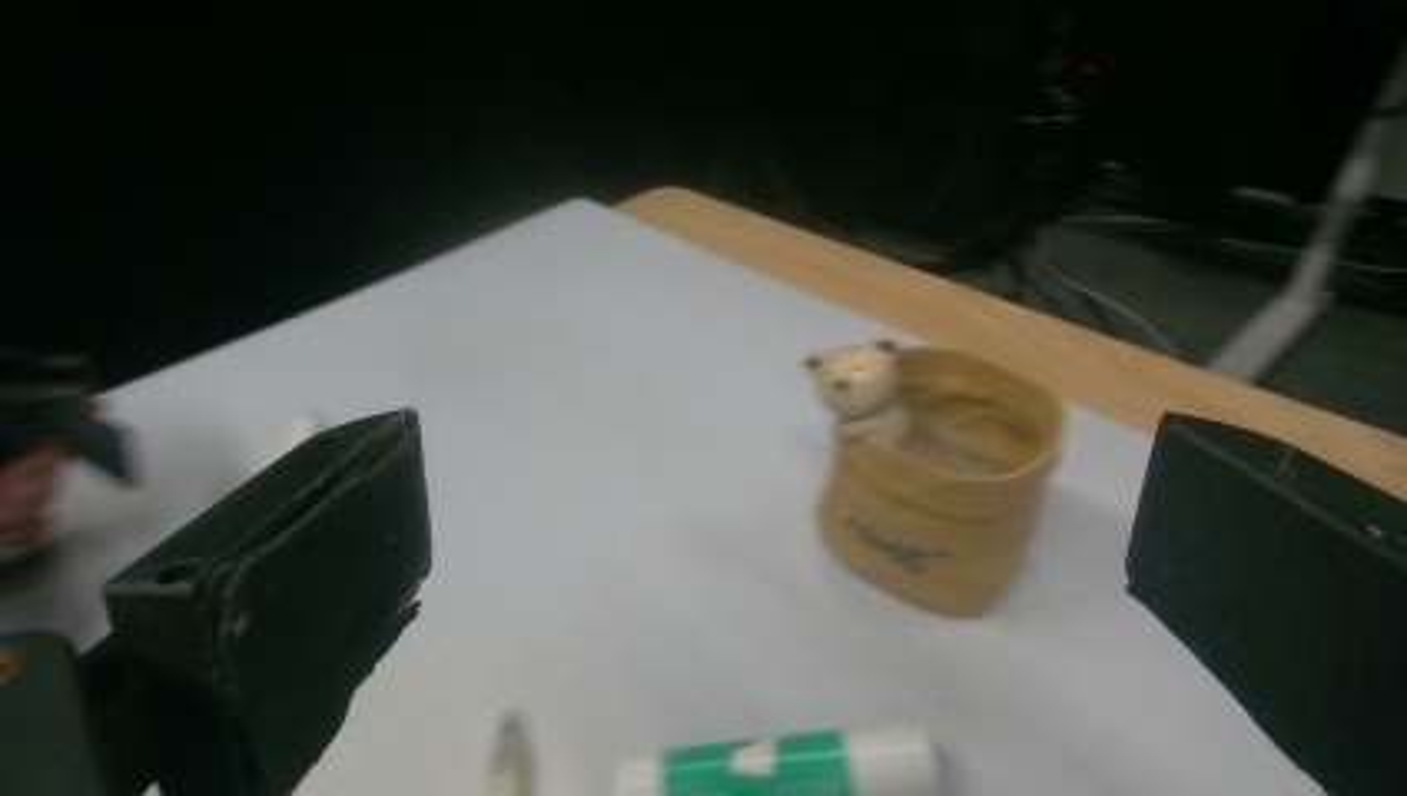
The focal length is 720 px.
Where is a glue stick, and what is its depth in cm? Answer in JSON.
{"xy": [877, 761], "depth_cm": 21.2}
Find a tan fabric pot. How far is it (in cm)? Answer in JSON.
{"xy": [930, 502], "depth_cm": 24.0}
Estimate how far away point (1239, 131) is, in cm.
171.3
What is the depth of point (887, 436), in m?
0.247
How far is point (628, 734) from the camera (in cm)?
25.2
